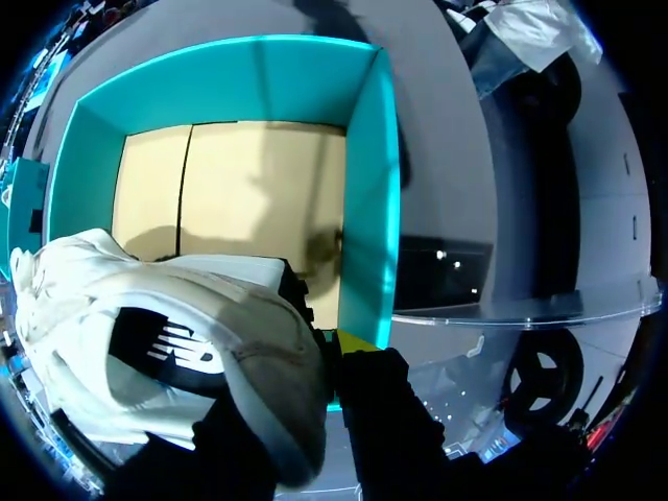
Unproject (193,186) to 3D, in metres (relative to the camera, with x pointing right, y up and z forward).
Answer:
(-0.173, 0.082, 0.240)

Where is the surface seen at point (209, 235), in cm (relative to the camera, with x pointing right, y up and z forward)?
(-14.7, 1.8, 24.7)

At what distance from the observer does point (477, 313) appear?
1.029 ft

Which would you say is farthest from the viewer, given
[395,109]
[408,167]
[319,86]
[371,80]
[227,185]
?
[408,167]

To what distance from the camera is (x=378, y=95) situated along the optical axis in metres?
0.141

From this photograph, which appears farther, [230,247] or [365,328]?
[230,247]

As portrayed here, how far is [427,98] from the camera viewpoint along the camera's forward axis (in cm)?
28.0

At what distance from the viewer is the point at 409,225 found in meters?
0.287

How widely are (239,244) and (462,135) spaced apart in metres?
0.395

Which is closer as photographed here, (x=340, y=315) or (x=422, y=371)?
(x=340, y=315)

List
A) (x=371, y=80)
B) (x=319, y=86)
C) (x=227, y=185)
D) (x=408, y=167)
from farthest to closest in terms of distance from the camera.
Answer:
(x=408, y=167) → (x=227, y=185) → (x=319, y=86) → (x=371, y=80)

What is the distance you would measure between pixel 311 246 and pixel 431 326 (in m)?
0.220

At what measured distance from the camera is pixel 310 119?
0.245m

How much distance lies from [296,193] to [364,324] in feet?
0.557

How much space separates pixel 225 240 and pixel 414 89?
37.5cm

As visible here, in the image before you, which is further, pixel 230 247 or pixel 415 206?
pixel 415 206

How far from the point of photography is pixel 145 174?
0.225 m

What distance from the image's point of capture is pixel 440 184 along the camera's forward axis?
0.951 ft

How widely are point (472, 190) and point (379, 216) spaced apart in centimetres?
26.2

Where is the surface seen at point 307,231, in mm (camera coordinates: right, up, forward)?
(-24, 23, 264)

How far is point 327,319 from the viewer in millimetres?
274

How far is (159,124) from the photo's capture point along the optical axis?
0.208 meters

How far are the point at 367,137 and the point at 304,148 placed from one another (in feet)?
0.358
